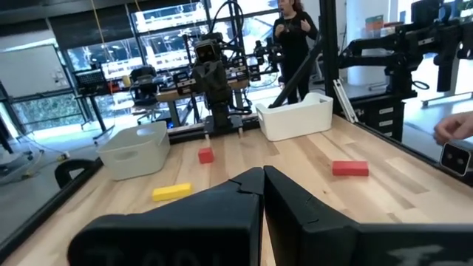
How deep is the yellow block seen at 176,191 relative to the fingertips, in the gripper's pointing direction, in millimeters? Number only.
297
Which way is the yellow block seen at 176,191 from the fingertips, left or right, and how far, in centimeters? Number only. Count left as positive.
13.1
